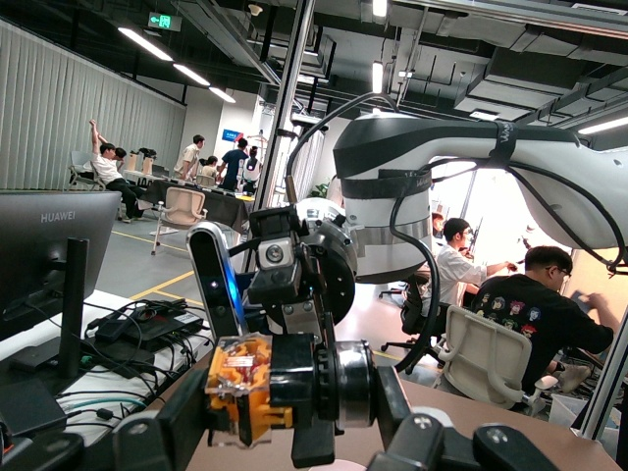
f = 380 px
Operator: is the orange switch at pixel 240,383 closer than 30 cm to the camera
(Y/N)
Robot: Y
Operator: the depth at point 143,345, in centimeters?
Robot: It's roughly 103.3 cm from the lens.
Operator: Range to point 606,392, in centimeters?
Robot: Looks like 120.2 cm.
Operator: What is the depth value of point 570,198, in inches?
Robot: Roughly 14.7 in.
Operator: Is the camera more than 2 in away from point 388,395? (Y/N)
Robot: Y
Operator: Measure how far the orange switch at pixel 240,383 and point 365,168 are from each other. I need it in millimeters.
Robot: roughly 254 mm
